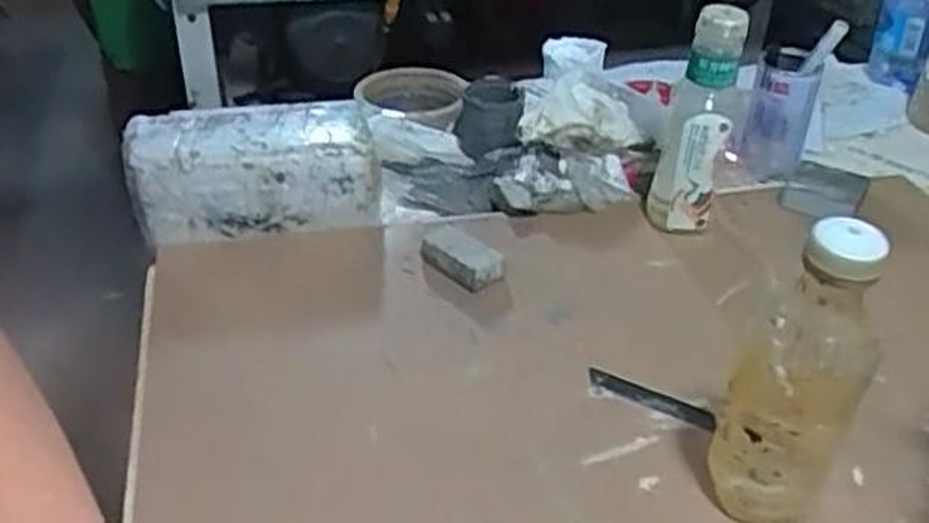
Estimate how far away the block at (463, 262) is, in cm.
77.1
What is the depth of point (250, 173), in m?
0.79
